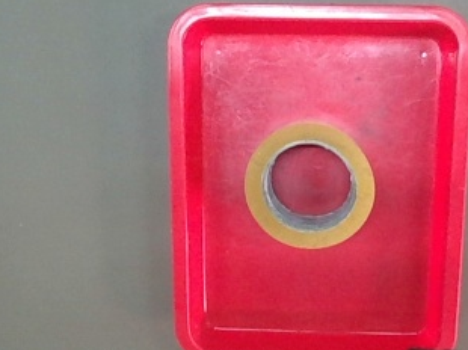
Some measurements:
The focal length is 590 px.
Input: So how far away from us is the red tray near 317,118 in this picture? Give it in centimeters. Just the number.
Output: 54.2
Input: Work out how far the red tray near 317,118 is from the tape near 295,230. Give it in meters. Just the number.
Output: 0.107
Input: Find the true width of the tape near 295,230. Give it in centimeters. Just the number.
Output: 11.2
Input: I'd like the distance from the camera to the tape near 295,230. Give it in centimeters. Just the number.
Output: 51.2
